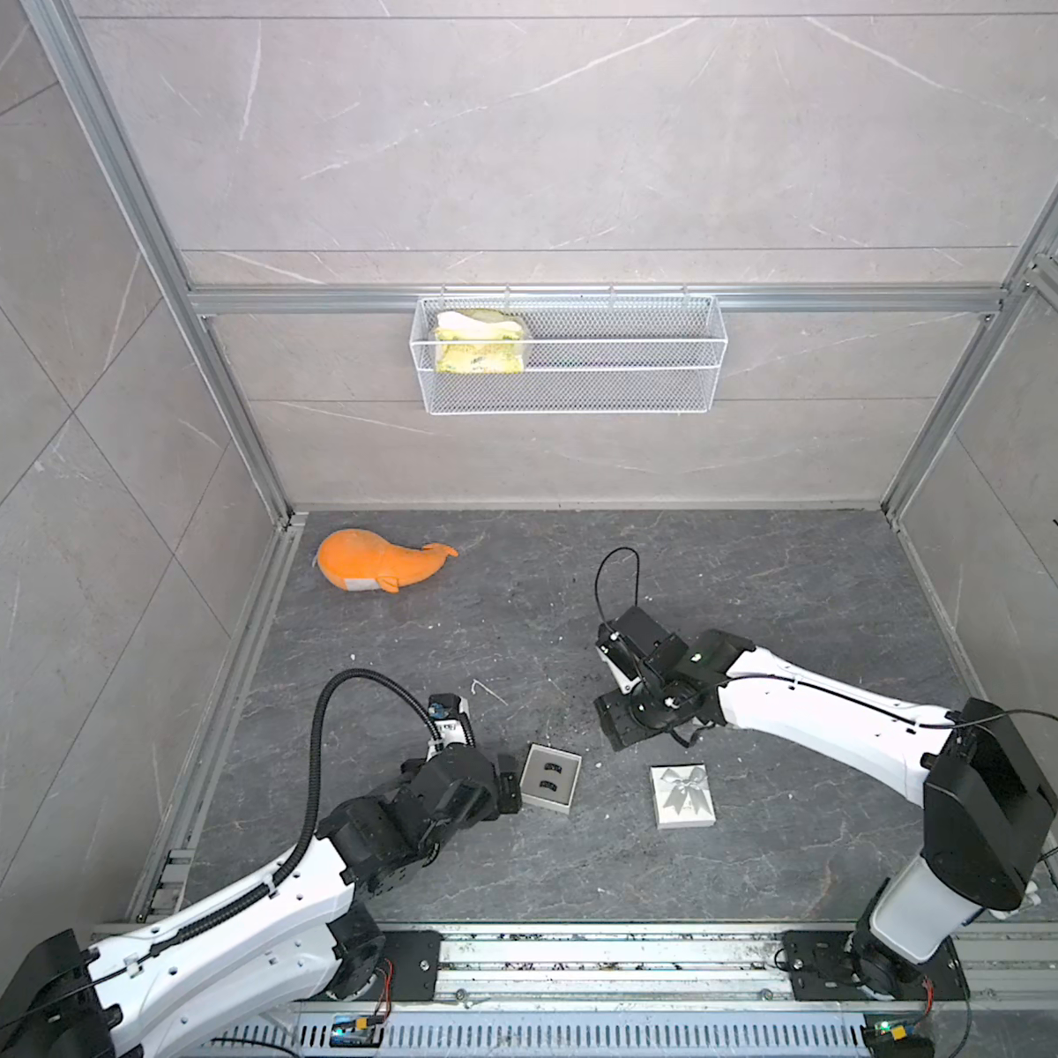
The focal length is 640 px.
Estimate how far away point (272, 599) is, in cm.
112.5
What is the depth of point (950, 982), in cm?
74.0
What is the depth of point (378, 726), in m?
0.95
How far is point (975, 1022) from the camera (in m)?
0.71
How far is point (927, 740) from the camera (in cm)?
47.2
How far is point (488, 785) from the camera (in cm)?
62.5
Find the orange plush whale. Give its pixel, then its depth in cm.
(361, 561), 105.6 cm
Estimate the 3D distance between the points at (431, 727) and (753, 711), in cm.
34.8
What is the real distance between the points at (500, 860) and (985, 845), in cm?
57.0
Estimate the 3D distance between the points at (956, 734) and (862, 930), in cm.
30.6
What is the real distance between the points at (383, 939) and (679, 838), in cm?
38.9
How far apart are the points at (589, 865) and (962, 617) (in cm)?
77.4
